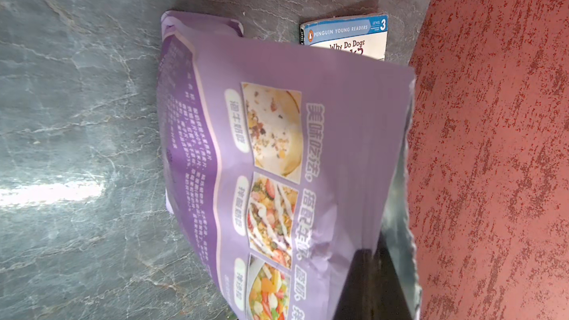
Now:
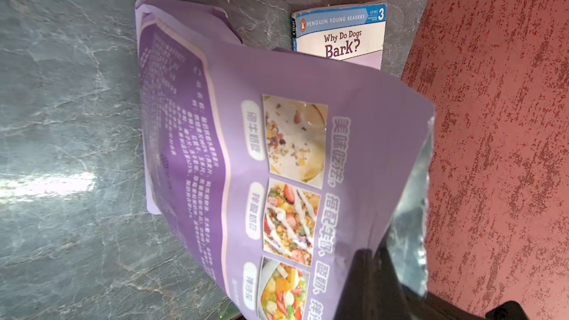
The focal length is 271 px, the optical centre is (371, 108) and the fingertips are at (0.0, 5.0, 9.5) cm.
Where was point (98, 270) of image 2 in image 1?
[120, 264]
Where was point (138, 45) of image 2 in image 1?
[161, 53]
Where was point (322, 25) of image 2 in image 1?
[328, 35]
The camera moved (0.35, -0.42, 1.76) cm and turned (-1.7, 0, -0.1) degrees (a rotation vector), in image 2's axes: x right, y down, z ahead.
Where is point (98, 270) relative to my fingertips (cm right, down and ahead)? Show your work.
In image 1: (120, 264)
Lens distortion: small
Corrected for the turn = (120, 264) rotated by (1.7, 0, 0.1) degrees = (124, 253)
Disparity in x = 124 - 98 = 26 px
Pixels from centre = 124 - 371 = -247 px
Depth = (focal length · move right - pixels from centre · move ahead) / disparity = (271 · 0.35 - (-247) · 1.76) / 26 = (94.85 - (-434.72)) / 26 = 529.57 / 26 = 20.4 cm
Right of the camera ≈ -20.7 cm
Down from the camera ≈ 11.5 cm
Offset = (right, down, depth) - fingertips = (-20.7, 11.5, 20.4) - (0.0, 5.0, 9.5) = (-20.7, 6.5, 10.9) cm
Is that point where the fingertips would close? no
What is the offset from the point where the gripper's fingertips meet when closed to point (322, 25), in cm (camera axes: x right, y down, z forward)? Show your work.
In image 1: (328, 35)
Lens distortion: small
Corrected for the turn = (328, 35) rotated by (1.7, 0, 0.1) degrees = (328, 26)
Disparity in x = 328 - 322 = 6 px, too small to triangulate
Depth by eye ≈ 31.6 cm
Right of the camera ≈ -5.7 cm
Down from the camera ≈ -9.2 cm
Offset = (right, down, depth) - fingertips = (-5.7, -9.2, 31.6) - (0.0, 5.0, 9.5) = (-5.7, -14.2, 22.1) cm
Is that point where the fingertips would close? no
